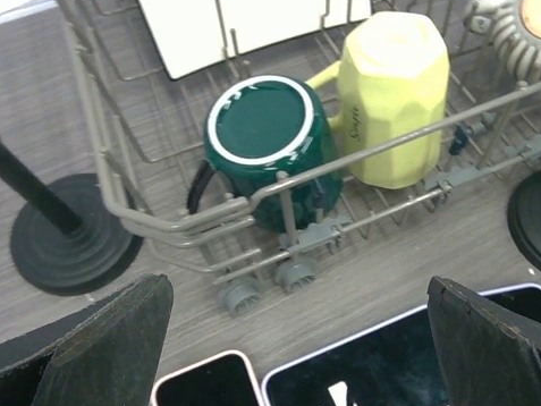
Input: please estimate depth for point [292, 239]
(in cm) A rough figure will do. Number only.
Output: 29
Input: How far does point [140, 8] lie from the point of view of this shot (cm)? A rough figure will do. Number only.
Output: 38
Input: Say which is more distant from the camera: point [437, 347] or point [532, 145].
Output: point [532, 145]
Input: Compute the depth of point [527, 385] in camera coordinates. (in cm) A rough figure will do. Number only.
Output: 8
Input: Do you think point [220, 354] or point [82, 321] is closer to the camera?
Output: point [82, 321]
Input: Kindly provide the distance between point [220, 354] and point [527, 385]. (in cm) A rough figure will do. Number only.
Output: 28
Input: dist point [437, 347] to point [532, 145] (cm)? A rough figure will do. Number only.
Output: 24
